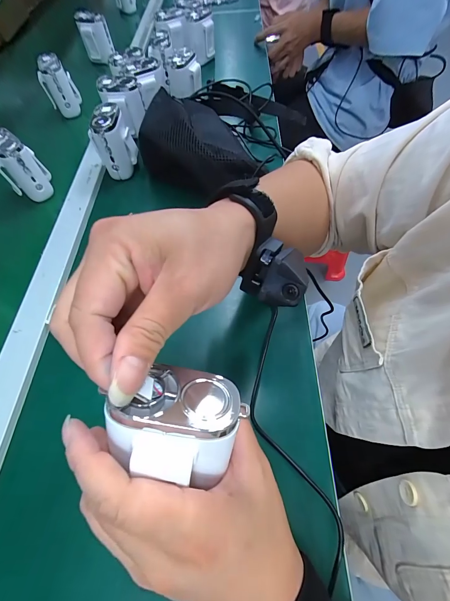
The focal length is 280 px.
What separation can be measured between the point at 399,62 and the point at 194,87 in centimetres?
48.2

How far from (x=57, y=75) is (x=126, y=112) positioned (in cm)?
17.8

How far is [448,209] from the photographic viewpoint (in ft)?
0.59

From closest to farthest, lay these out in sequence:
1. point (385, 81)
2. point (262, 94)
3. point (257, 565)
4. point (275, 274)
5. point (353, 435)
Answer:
1. point (257, 565)
2. point (275, 274)
3. point (353, 435)
4. point (262, 94)
5. point (385, 81)

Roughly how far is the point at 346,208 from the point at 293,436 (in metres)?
0.25

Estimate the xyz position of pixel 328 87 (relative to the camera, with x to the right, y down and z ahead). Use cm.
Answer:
(26.6, -54.7, 72.4)

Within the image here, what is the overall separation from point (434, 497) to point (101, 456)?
0.673ft

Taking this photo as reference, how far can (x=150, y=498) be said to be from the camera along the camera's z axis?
0.12 metres

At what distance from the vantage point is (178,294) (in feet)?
0.43

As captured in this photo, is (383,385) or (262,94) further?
(262,94)

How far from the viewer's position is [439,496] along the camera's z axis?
178mm

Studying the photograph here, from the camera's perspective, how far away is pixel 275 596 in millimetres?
135

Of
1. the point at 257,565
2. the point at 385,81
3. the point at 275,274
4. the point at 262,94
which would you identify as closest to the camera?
the point at 257,565

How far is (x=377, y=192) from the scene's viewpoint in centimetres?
23.3

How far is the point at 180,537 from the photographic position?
0.12 m

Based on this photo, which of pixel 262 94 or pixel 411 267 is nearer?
pixel 411 267

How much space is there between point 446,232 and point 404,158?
0.07m

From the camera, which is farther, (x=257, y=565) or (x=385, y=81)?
(x=385, y=81)

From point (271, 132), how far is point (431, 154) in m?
0.34

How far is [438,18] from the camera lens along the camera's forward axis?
547 mm

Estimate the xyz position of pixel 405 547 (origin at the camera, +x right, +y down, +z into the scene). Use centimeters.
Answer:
(12.9, 17.6, 20.1)

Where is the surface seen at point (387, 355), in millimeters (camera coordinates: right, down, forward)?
(121, 41, 208)

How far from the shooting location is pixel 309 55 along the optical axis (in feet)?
2.42
